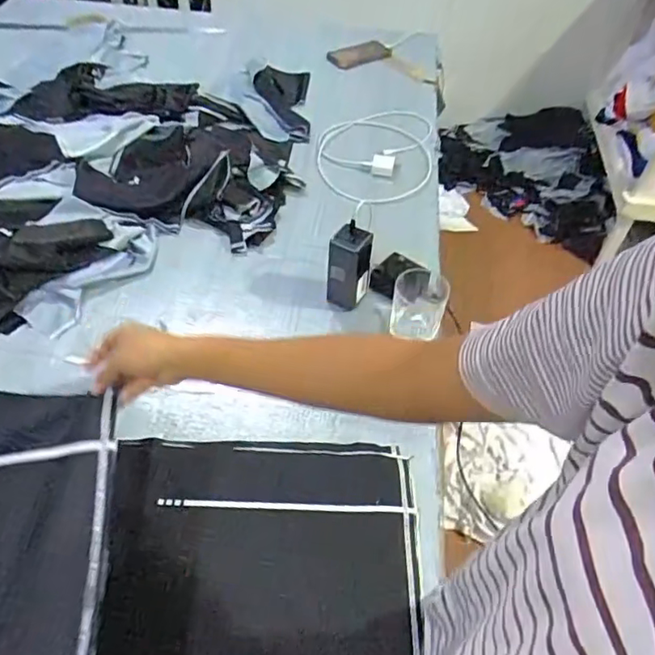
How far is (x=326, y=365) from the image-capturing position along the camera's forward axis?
1.595 feet

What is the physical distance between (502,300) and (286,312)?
1.282 meters

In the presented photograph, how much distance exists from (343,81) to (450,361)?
45.92 inches

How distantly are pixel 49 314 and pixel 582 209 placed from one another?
196.1 cm

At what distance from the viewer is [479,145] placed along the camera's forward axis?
238.9 centimetres

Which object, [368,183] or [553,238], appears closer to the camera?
[368,183]

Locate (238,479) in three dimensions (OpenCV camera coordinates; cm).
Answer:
(-11.4, 19.4, 72.7)

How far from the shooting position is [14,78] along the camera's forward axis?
150.7cm

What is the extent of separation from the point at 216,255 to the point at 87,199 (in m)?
0.246

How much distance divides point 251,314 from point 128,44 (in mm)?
922

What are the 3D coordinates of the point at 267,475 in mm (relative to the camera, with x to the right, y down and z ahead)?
(-78, 190, 736)

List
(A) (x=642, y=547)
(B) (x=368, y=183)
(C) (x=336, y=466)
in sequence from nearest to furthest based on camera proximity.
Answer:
(A) (x=642, y=547), (C) (x=336, y=466), (B) (x=368, y=183)

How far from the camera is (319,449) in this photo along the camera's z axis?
758 millimetres

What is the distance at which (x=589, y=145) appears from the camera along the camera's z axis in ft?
7.266

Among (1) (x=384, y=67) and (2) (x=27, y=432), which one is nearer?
(2) (x=27, y=432)

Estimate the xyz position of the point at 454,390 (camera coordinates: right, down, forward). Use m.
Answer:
(0.097, 0.049, 0.440)

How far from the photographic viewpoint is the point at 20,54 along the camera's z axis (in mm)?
1465

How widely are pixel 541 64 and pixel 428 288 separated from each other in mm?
1486

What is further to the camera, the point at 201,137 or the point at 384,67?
the point at 384,67

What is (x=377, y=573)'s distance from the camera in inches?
25.71

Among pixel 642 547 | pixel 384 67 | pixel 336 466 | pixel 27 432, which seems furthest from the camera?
pixel 384 67

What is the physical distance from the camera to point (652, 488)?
23.2cm

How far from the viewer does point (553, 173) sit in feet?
7.324
